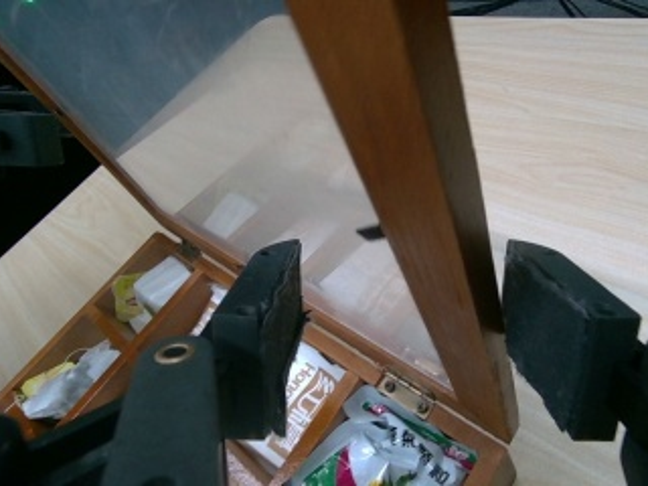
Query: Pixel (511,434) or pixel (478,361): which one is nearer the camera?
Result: It's pixel (478,361).
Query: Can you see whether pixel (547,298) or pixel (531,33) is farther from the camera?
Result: Pixel (531,33) is deeper.
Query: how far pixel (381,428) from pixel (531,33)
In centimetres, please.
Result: It comes to 34.7 cm.
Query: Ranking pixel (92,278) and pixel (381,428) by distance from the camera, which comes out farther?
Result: The farther one is pixel (92,278).
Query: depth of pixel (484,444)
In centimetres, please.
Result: Depth: 15.0 cm.
